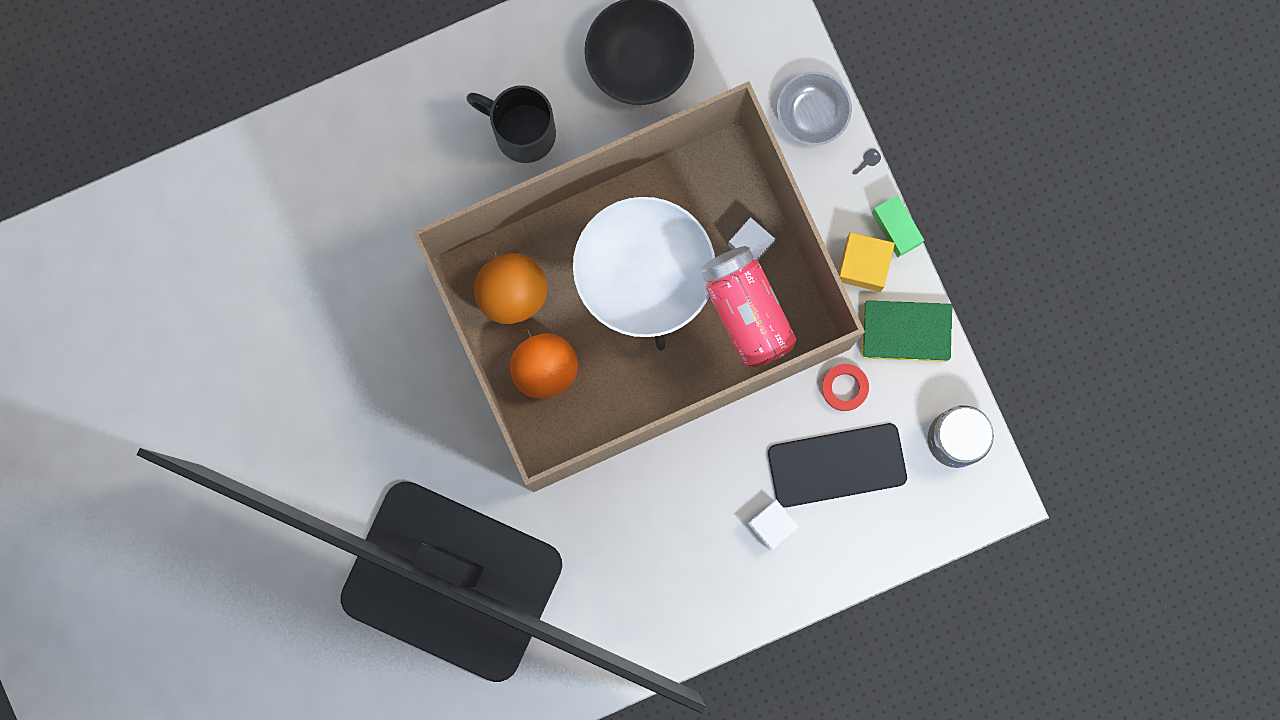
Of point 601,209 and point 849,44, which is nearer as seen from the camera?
point 601,209

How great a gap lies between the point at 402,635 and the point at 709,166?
0.65 m

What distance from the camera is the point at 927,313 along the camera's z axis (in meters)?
3.15

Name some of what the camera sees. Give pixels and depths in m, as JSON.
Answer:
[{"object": "jar", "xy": [960, 436], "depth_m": 3.070}, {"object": "bowl", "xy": [639, 51], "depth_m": 3.201}]

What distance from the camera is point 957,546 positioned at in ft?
10.36

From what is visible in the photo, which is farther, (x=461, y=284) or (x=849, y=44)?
(x=849, y=44)

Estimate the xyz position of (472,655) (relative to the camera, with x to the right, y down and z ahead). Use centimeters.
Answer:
(-19.1, 33.7, 313.8)

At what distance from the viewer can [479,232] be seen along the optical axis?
3144mm

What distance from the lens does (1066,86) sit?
4034mm

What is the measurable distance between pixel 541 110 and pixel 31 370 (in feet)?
2.17

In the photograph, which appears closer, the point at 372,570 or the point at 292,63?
the point at 372,570

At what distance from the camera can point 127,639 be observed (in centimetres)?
314.9

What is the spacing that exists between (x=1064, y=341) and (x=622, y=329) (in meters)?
1.17

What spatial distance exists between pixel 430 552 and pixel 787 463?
1.593ft

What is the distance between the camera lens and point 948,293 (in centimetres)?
400.9

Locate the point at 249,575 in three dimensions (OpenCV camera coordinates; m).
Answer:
(-0.448, 0.247, 3.155)

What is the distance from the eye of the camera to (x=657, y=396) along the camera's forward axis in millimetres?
3169

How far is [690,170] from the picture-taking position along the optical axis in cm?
319.1
